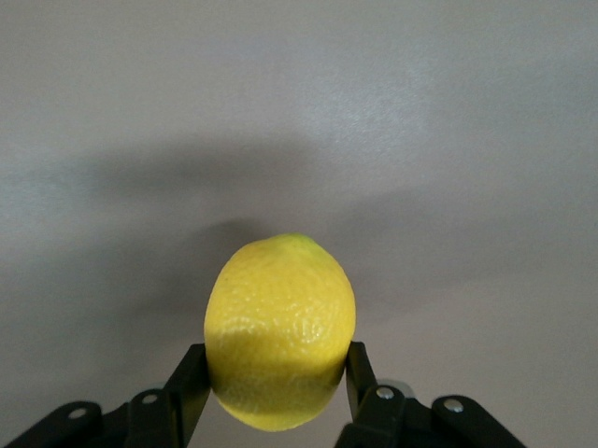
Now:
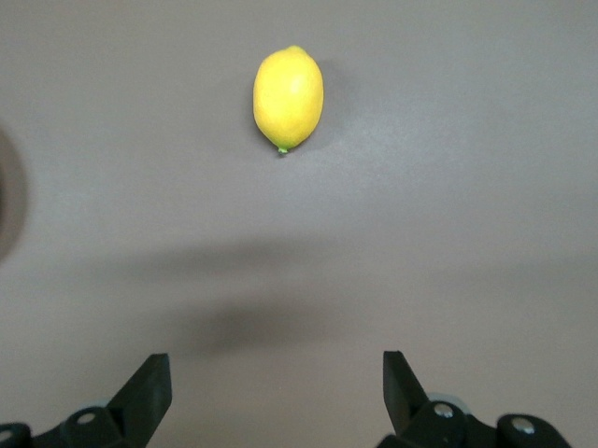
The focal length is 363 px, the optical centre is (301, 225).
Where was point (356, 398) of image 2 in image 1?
out of view
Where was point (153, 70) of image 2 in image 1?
[129, 222]
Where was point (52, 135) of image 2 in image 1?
out of view
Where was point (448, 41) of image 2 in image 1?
[582, 157]
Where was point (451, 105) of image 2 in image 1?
[578, 248]
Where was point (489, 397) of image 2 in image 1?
out of view
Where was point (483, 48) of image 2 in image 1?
out of view
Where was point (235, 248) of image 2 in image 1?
out of view
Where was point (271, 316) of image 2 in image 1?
out of view
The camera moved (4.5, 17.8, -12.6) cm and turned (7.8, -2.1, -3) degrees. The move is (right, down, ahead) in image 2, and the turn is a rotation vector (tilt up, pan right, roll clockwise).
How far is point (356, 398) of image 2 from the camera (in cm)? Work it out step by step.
Same point in image 1: out of view, so can't triangulate
Estimated depth ≈ 37.9 cm
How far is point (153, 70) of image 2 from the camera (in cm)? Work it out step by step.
Same point in image 1: (129, 222)
Lens distortion: small
With the camera's turn undone = (129, 222) rotated by (-7.8, 2.1, 3) degrees = (143, 263)
Parallax in y = 263 - 70 = 193 px
Pixels from centre = 263 - 225 = 38 px
Depth = (focal length * move down - pixels from centre * move ahead) / parallax = (363 * 17.8 - 38 * (-12.6)) / 193 = (6461.4 - (-478.8)) / 193 = 6940.2 / 193 = 36.0 cm
